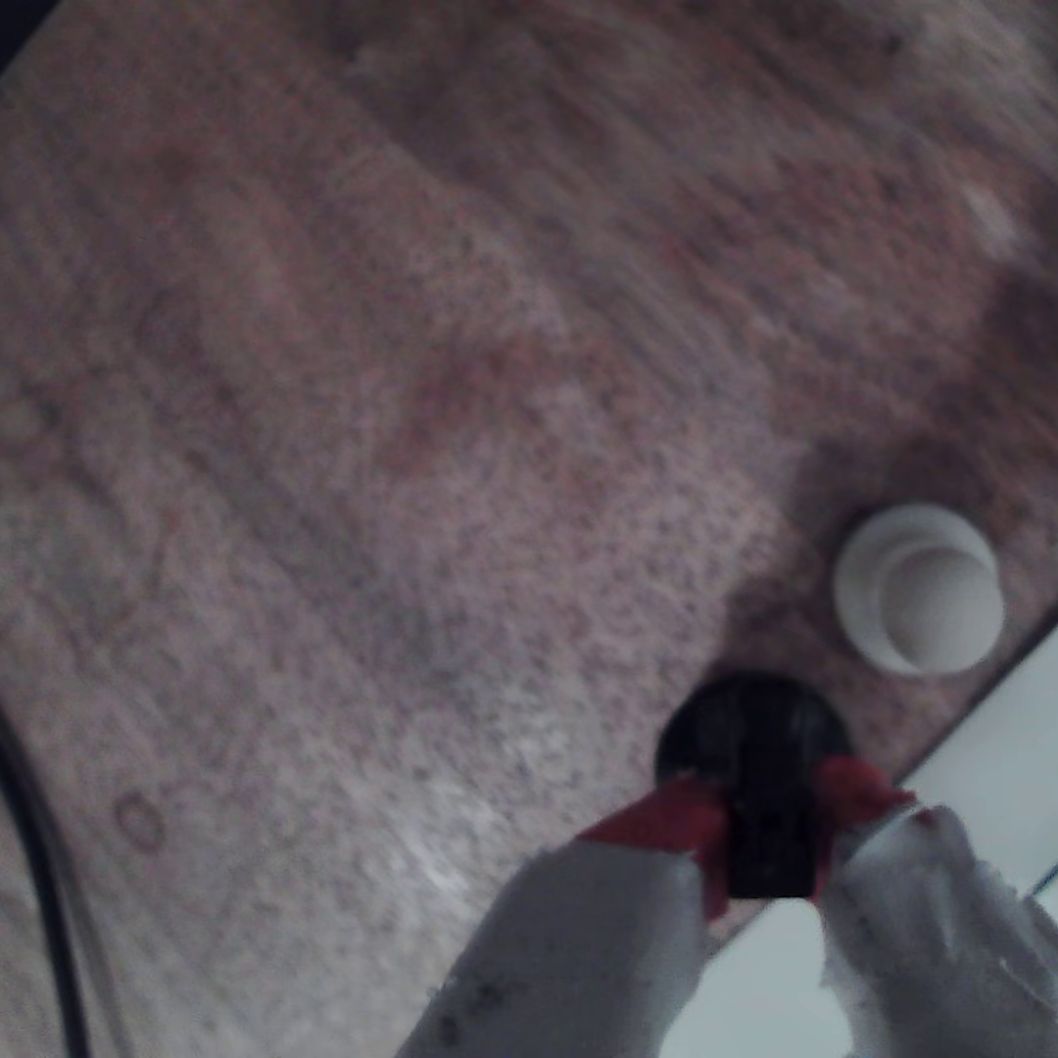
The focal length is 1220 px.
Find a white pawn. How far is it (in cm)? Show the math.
Position in the image: (917, 595)
Opposite edges: (909, 503), (925, 675)
Size in the image = √((925 - 909)² + (675 - 503)²) = 173 px
True size ≈ 1.9 cm
Depth = focal length · true size / size in the image = 1220 · 1.9 / 173 = 13.4 cm
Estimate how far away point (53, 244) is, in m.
0.141
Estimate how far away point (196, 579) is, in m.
0.143
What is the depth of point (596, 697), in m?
0.140
